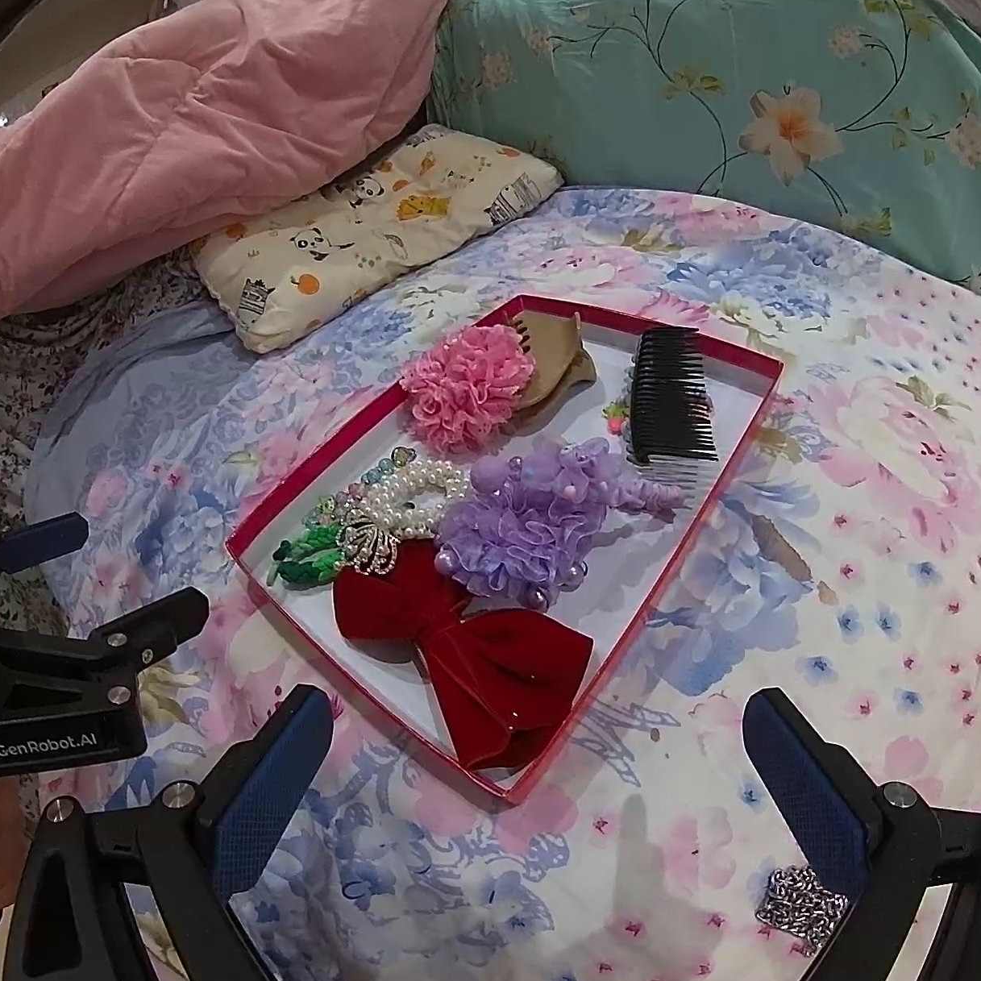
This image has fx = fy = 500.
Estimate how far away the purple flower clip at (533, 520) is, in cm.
22.4
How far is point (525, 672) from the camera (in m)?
0.196
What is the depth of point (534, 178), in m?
0.504
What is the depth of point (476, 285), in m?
0.444
